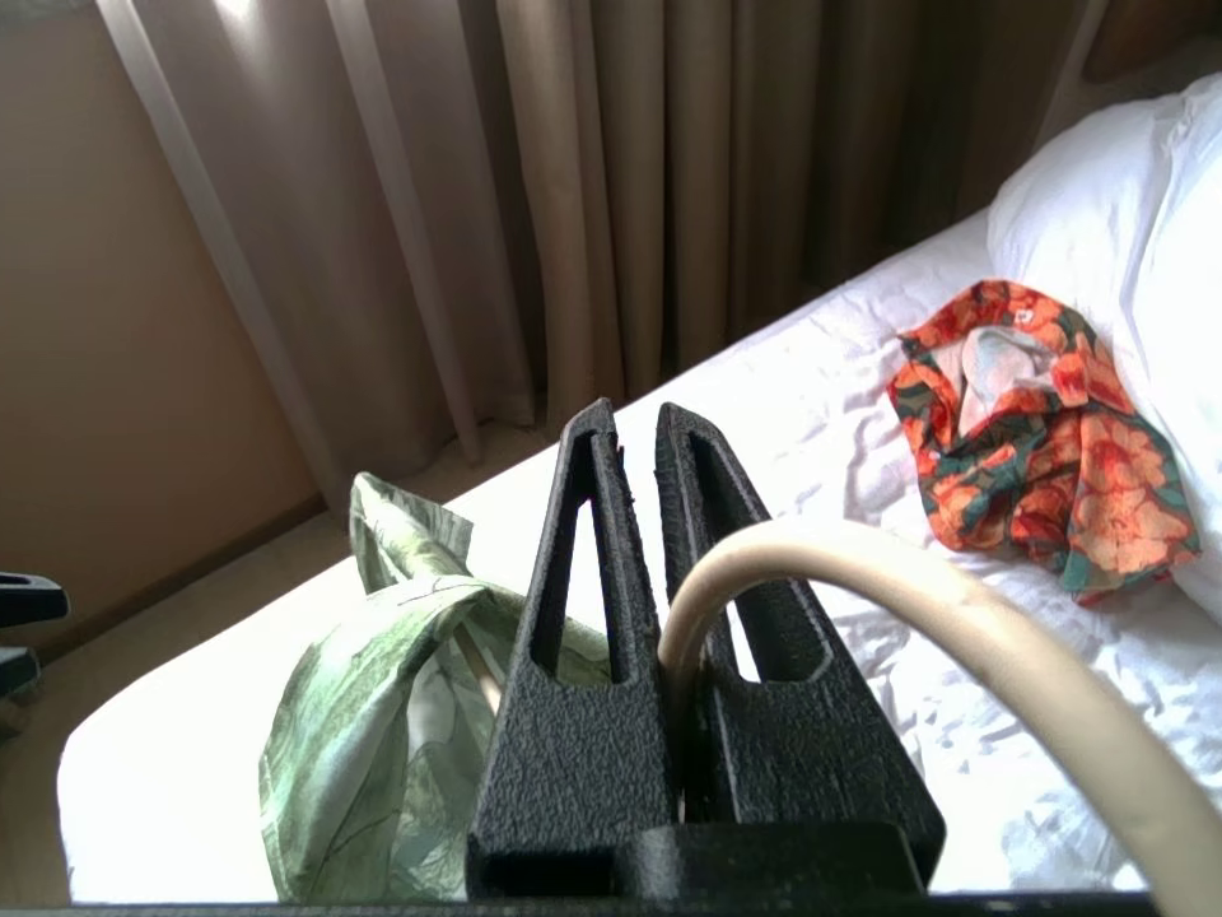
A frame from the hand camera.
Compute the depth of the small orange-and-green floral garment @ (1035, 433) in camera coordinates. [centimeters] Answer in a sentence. Along the camera's viewing axis, the small orange-and-green floral garment @ (1035, 433) is 85.9 centimeters out.
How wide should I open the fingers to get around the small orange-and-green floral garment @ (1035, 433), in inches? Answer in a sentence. Side to side, the width of the small orange-and-green floral garment @ (1035, 433) is about 10.0 inches.
